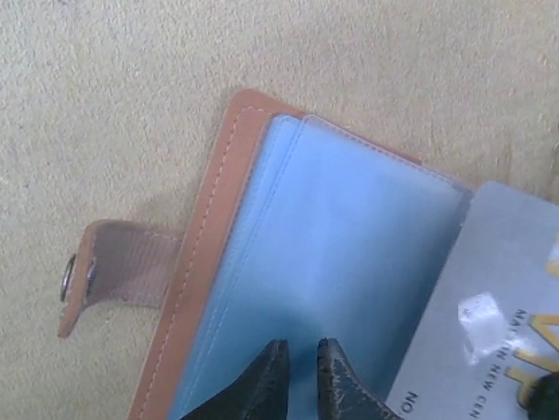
Tell me if the tool tip is pointed at the white card with no more than 30 millimetres of miss. Reply YES or NO. NO
The white card is how far from the camera, in millimeters? No need to be exact. 129 millimetres
